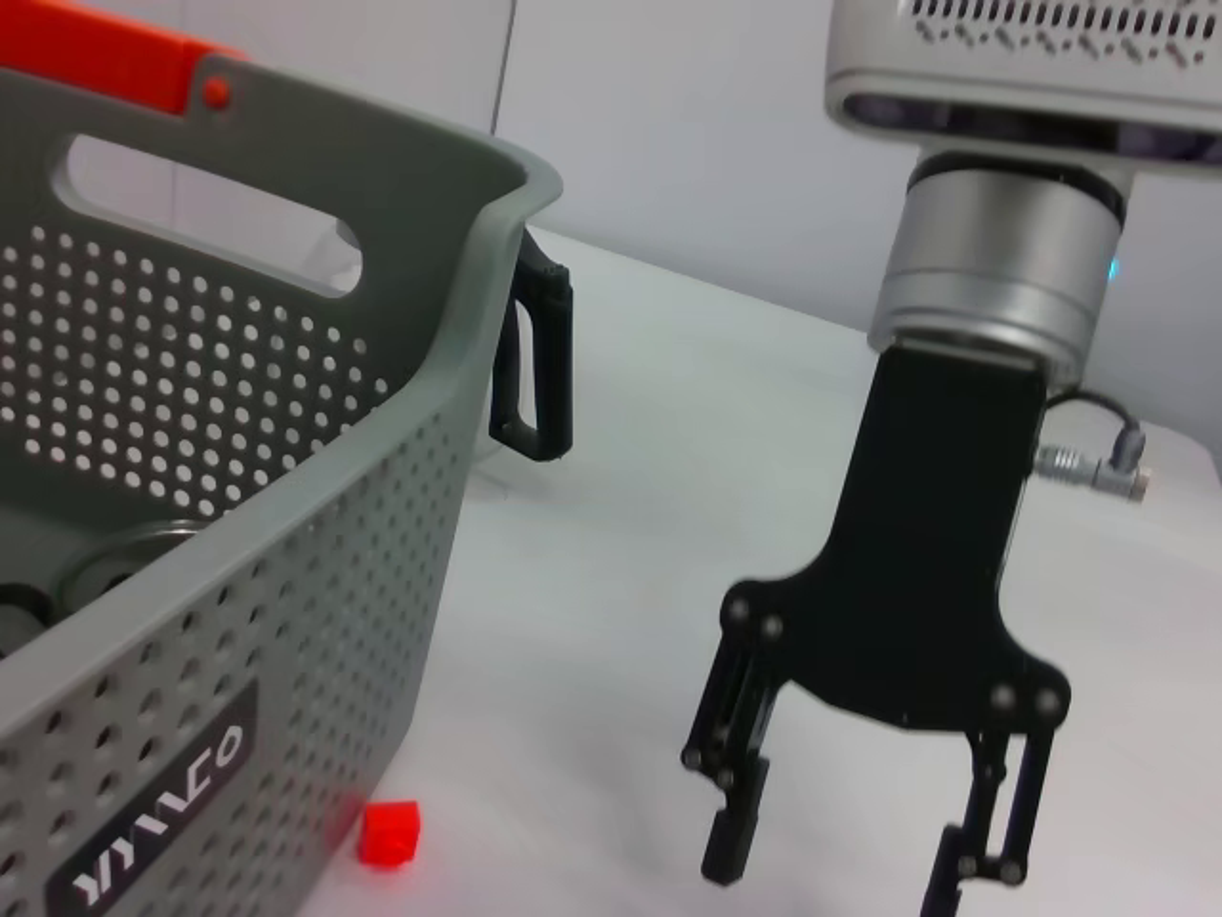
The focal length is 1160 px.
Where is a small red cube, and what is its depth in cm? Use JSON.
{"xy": [390, 833], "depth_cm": 34.2}
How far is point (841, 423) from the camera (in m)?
0.728
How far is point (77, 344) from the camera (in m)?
0.403
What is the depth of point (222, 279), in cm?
38.3
